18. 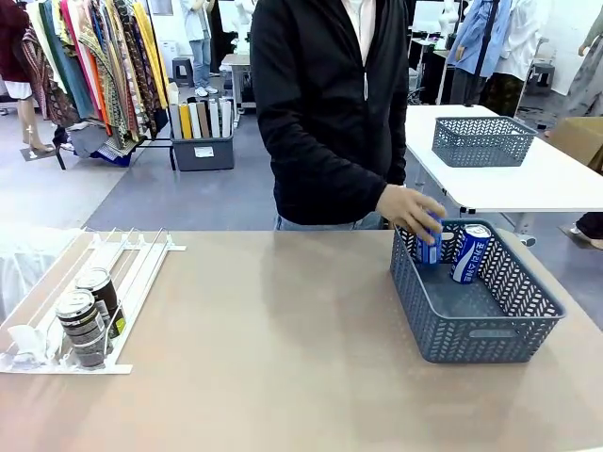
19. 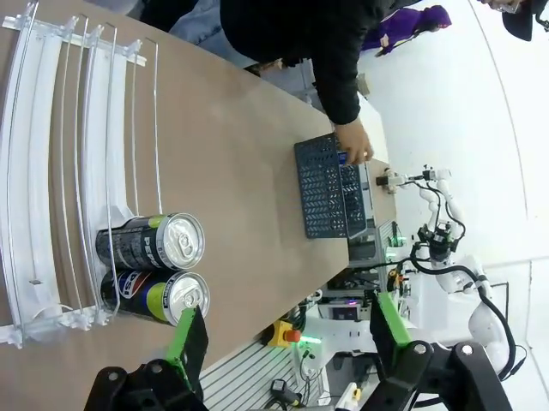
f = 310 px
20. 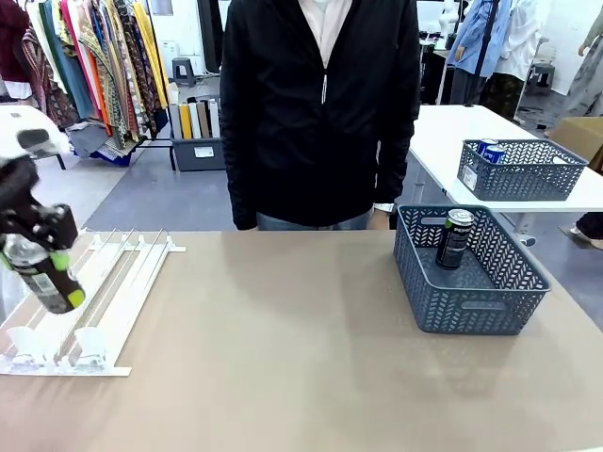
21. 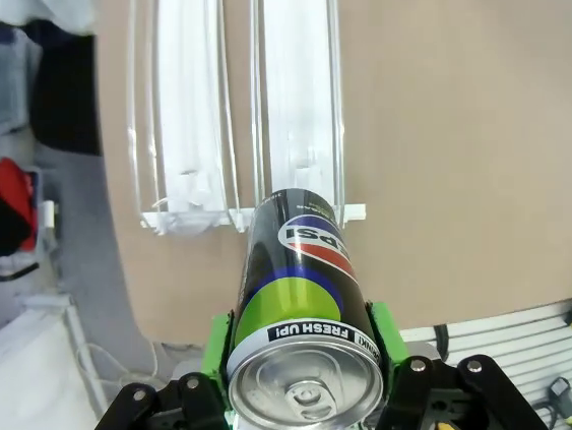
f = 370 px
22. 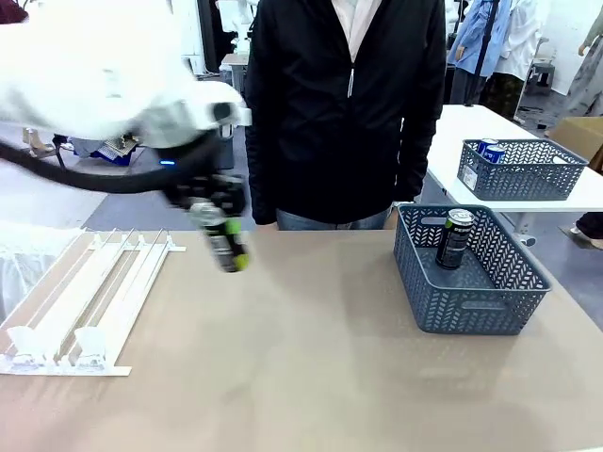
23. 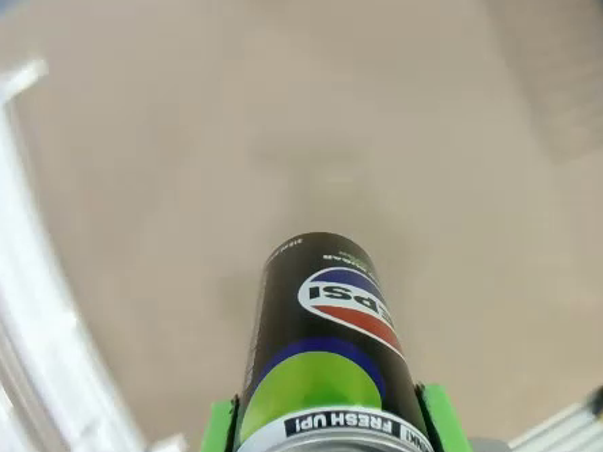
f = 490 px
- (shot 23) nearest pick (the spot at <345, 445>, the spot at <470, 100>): The spot at <345, 445>
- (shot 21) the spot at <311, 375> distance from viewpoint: 0.1 m
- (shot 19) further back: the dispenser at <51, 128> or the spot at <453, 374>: The dispenser at <51, 128>
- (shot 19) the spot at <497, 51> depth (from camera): 3.1 m
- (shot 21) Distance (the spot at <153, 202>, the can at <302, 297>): 0.3 m
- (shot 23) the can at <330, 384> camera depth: 0.1 m
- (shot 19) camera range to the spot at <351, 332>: 0.9 m
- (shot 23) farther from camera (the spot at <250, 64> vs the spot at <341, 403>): The spot at <250, 64>
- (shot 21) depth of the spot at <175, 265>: 0.4 m
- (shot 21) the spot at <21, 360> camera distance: 1.1 m
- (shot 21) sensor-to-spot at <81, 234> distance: 1.4 m
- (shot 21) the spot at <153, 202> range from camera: 0.4 m
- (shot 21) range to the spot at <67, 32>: 0.8 m
